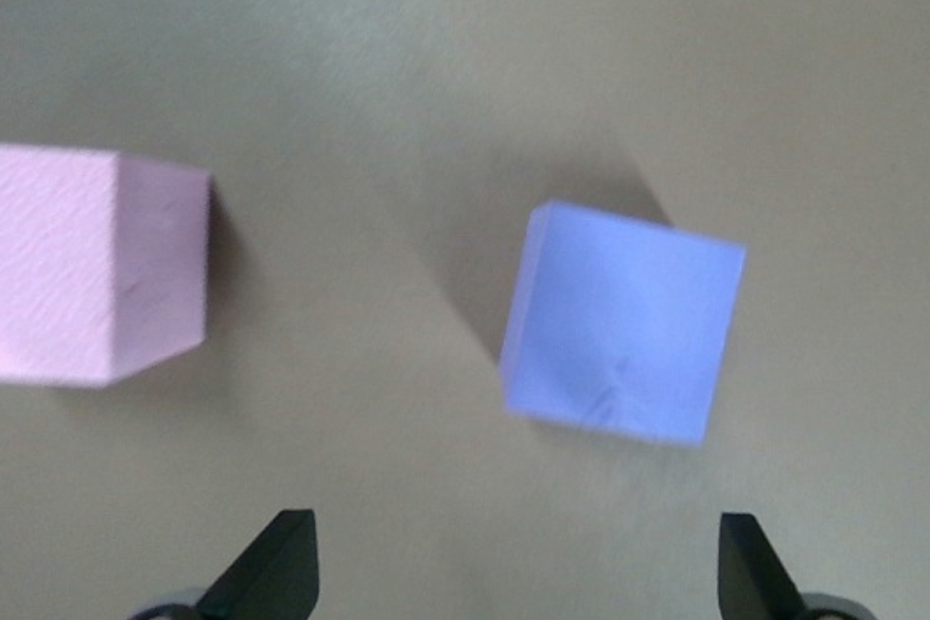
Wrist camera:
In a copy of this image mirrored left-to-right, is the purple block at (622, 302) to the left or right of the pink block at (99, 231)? Left
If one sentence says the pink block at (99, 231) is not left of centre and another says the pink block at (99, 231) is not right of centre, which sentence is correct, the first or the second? The second
